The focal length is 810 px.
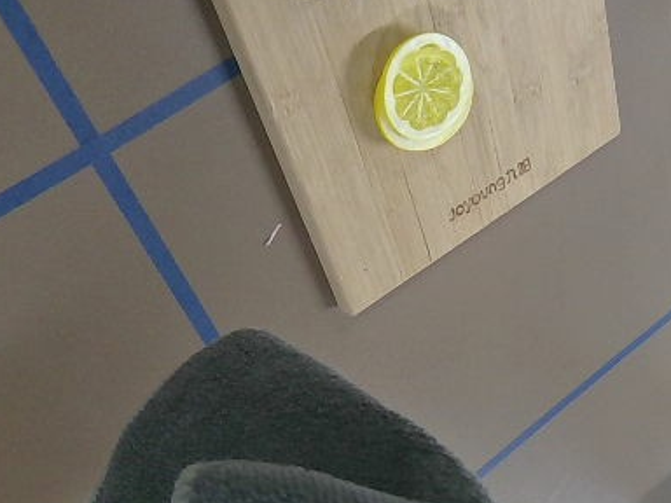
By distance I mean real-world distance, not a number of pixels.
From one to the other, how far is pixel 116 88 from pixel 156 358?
0.493ft

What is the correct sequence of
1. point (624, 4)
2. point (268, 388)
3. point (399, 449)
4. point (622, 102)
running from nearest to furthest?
point (399, 449)
point (268, 388)
point (624, 4)
point (622, 102)

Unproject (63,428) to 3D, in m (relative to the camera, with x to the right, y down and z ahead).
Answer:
(-0.144, 0.094, 0.438)

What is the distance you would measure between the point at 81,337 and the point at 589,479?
20.17 inches

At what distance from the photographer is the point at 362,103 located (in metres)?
0.44

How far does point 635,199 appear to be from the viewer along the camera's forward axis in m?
0.63

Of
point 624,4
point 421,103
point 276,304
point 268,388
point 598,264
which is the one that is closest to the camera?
point 268,388

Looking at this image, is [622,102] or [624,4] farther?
[622,102]

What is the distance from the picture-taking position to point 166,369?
1.503 feet

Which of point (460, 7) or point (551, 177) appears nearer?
point (460, 7)

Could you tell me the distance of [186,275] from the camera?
1.453 ft

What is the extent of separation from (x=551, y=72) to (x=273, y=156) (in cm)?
19.2

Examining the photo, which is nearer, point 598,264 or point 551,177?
point 551,177

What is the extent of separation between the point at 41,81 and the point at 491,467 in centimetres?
45.9

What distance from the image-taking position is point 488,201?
52.2 centimetres

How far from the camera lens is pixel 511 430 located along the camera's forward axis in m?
0.65

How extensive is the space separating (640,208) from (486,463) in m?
0.24

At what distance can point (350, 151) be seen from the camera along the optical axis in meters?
0.45

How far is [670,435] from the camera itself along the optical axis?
2.611ft

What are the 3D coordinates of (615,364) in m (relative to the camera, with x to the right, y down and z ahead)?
(0.245, 0.098, 0.698)

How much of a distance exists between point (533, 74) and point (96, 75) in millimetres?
265

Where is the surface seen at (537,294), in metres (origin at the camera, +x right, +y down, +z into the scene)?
(0.152, 0.032, 0.605)

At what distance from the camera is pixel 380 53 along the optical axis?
1.436ft
